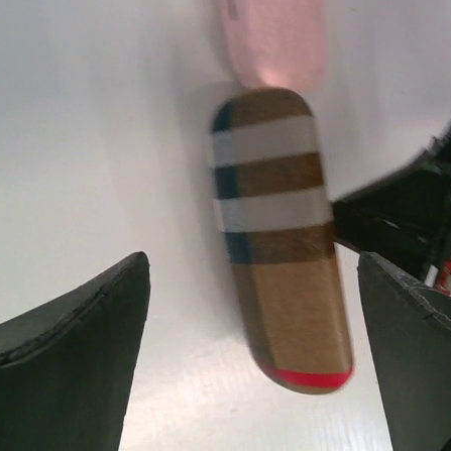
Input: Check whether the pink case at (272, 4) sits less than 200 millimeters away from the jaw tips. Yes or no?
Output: Yes
